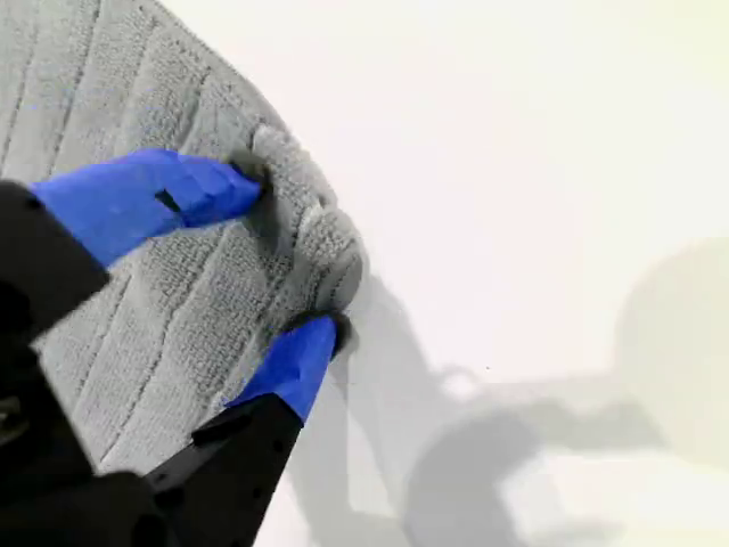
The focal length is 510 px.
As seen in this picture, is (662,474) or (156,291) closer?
(662,474)

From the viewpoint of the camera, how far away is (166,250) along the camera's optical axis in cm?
15.8

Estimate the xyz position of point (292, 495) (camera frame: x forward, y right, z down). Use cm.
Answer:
(17.1, -2.5, 7.4)

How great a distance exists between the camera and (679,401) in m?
0.111

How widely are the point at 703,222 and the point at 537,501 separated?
0.076 m

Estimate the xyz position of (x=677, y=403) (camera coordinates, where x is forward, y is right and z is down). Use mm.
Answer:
(111, 66, 28)

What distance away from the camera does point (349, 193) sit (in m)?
0.135

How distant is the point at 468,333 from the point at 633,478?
4.9cm

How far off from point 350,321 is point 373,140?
5.0 centimetres

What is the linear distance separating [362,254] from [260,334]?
42mm

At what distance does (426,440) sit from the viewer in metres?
0.141

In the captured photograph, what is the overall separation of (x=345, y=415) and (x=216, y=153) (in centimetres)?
8.4

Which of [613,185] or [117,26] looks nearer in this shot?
[613,185]

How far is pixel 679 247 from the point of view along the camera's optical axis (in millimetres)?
105

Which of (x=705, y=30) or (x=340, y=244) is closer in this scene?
(x=705, y=30)

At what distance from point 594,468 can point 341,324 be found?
72 millimetres

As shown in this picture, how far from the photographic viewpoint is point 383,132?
0.417 feet

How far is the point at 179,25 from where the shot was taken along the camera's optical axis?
142 millimetres

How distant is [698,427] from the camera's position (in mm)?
110

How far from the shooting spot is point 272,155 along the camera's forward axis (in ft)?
0.456

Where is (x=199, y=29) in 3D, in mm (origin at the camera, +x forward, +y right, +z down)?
(142, -46, -67)
